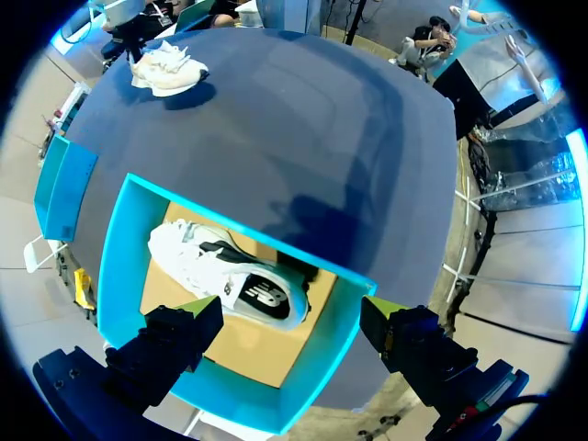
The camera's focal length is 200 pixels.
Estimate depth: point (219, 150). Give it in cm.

35.6 centimeters.

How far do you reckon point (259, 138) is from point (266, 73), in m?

0.214 meters.

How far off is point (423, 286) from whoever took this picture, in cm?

33.9 centimeters.

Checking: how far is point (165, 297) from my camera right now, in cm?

31.7 centimeters.

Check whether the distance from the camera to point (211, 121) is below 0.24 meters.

No.

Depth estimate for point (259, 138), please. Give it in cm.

36.0 centimeters.

